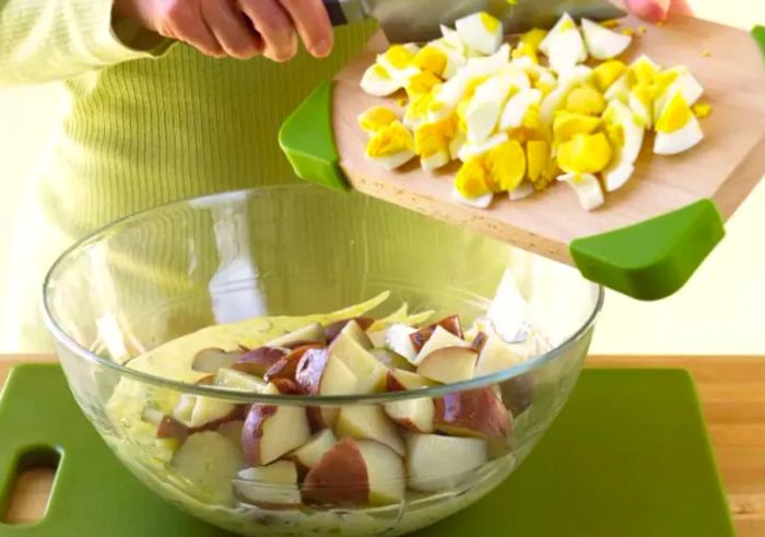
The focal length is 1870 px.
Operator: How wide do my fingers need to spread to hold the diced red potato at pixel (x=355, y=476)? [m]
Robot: 0.030 meters
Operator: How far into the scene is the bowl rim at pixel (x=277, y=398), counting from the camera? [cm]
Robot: 79.9 centimeters
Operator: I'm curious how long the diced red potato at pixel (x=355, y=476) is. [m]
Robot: 0.045 meters
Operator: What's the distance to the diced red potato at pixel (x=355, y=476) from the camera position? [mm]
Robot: 832 millimeters
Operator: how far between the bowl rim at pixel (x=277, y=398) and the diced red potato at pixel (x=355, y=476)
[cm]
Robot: 5.9 centimeters
